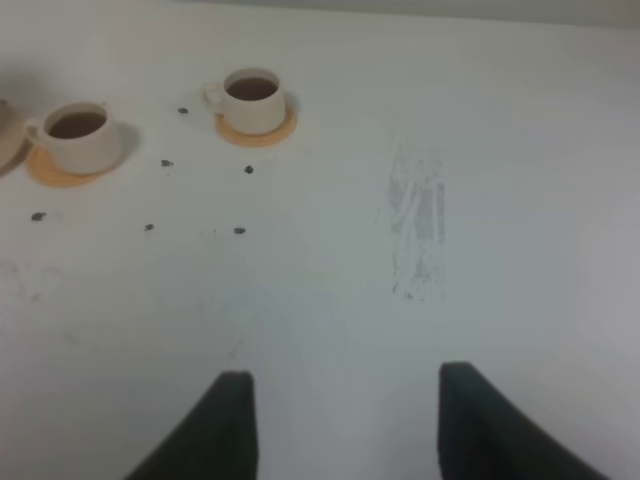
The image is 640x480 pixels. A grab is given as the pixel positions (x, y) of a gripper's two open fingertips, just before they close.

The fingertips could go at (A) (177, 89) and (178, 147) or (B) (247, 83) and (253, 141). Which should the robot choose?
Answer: B

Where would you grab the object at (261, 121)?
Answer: [[250, 142], [296, 99]]

